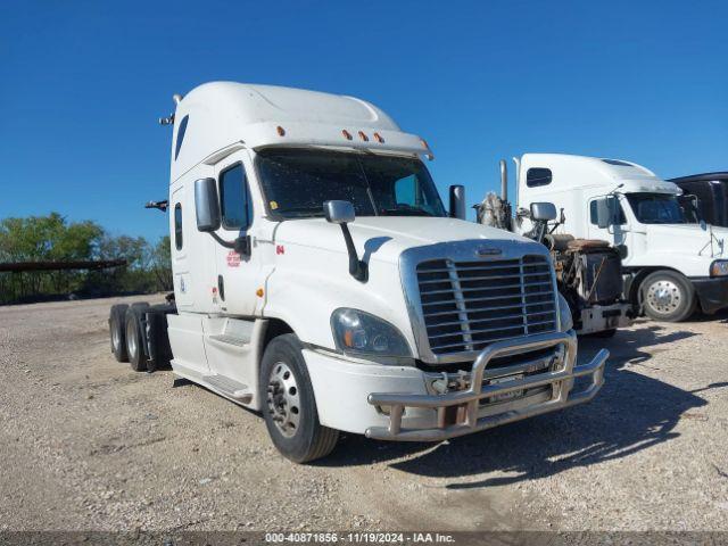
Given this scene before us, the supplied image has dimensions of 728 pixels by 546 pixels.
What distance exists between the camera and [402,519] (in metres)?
3.58

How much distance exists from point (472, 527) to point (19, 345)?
435 inches

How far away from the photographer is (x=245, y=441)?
504 cm

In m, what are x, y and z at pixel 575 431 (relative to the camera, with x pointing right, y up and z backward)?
(1.83, -1.38, -5.01)

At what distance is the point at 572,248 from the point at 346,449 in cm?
549

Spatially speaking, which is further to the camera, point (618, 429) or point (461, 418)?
point (618, 429)

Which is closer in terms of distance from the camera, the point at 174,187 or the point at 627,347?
the point at 174,187

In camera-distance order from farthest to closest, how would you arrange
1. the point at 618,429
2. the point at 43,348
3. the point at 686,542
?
the point at 43,348, the point at 618,429, the point at 686,542

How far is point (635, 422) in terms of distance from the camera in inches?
205

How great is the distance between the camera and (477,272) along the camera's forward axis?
412 centimetres

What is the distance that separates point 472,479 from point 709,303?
27.4 ft

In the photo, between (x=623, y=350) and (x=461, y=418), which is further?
(x=623, y=350)

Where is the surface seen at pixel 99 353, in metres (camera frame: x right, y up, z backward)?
(-4.83, -1.46, -10.55)

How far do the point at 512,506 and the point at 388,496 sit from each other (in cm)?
81

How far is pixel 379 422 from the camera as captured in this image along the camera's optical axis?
12.3ft

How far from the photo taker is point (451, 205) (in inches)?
248

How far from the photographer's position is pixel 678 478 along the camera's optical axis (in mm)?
3973

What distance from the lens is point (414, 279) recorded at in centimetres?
386

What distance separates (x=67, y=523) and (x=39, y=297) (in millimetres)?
32685

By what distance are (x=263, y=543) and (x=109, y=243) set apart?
4183 cm

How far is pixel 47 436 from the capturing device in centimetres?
539

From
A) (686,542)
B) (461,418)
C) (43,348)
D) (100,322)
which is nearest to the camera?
(686,542)

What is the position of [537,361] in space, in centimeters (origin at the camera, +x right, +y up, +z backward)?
(126, -64, -421)
